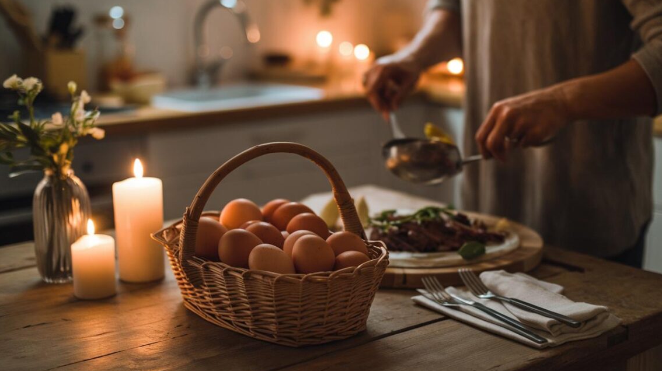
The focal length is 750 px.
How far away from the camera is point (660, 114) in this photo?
137cm

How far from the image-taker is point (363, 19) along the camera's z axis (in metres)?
3.71

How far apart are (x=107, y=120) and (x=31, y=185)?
30cm

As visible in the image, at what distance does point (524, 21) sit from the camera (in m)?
1.63

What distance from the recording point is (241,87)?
3.23 meters

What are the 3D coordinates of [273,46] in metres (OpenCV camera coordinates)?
(-0.26, -0.64, 3.45)

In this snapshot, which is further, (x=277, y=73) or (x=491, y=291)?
(x=277, y=73)

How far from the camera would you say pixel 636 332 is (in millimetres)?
1037

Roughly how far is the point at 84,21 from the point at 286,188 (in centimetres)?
104

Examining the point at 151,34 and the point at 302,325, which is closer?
the point at 302,325

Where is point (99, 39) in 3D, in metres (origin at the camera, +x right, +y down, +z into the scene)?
(-0.92, -0.58, 2.97)

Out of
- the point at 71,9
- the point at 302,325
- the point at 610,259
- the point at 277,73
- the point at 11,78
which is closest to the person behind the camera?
the point at 302,325

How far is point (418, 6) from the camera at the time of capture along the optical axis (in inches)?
143

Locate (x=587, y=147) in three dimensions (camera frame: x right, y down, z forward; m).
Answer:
(0.55, -0.08, 1.60)

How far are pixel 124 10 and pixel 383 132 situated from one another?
1.13 m

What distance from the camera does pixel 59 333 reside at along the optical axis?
1.02 metres

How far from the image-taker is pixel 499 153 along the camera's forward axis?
133cm

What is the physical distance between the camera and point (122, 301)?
1139mm

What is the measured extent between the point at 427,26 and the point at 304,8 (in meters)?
1.70

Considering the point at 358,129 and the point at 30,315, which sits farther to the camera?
the point at 358,129

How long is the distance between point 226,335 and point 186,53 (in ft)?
7.82

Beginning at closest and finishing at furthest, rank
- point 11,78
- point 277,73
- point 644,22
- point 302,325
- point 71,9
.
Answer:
point 302,325, point 11,78, point 644,22, point 71,9, point 277,73

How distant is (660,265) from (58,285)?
70.5 inches
